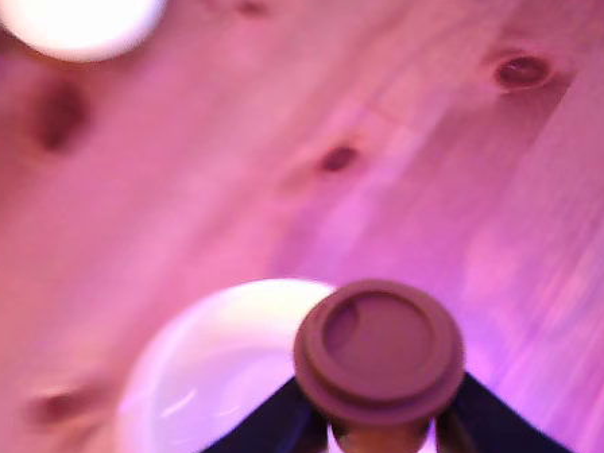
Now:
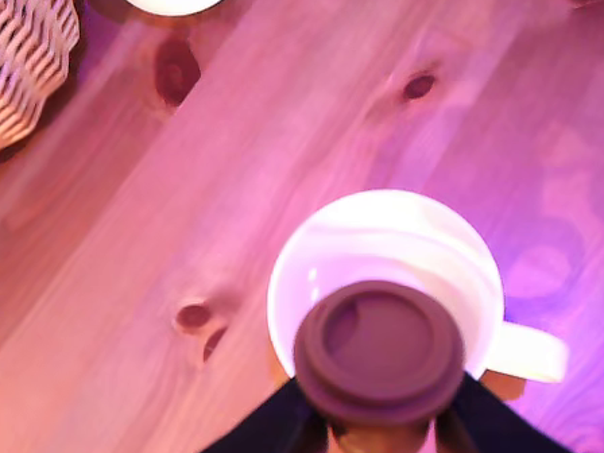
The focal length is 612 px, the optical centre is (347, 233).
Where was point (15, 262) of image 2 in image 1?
out of view
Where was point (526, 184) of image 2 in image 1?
[448, 273]
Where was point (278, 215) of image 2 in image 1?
[167, 291]
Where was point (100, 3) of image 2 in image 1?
out of view
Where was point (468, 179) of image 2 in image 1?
[386, 264]
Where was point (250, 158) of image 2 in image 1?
[140, 223]
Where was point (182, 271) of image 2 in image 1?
[41, 354]
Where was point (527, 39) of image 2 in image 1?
[454, 120]
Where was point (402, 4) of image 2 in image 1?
[325, 70]
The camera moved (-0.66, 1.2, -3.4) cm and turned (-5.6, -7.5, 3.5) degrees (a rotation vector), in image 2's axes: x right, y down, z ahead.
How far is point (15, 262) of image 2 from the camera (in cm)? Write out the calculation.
Same point in image 1: out of view, so can't triangulate
Depth by eye: about 31.7 cm
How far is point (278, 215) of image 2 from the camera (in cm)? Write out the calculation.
Same point in image 1: (167, 291)
Lens distortion: small
With the camera's turn undone = (167, 291) rotated by (5.6, 7.5, -3.5) degrees = (254, 238)
Parallax in x = 254 - 278 = -24 px
Pixels from centre = 254 - 347 = -93 px
Depth = (focal length * move right - pixels from centre * move ahead) / parallax = (612 * (-0.66) - (-93) * (-3.4)) / (-24) = (-403.92 - 316.2) / (-24) = -720.12 / (-24) = 30.0 cm
